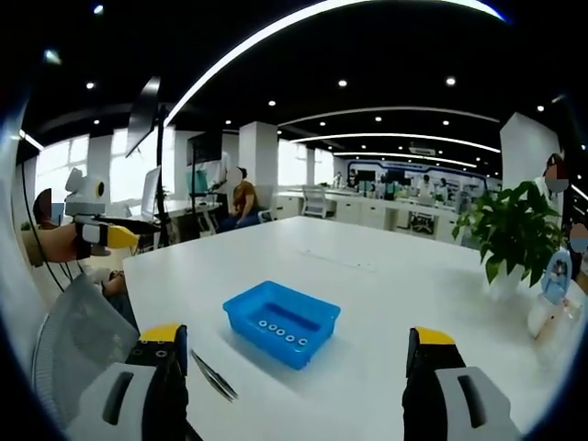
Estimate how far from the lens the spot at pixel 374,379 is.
around 0.20 metres

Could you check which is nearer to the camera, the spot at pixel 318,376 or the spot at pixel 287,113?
the spot at pixel 318,376

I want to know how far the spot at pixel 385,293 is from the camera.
around 0.43 metres

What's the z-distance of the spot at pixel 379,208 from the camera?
around 2.48 metres

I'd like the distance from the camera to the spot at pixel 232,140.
around 4.36 metres

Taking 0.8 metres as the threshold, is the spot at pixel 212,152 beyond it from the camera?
yes

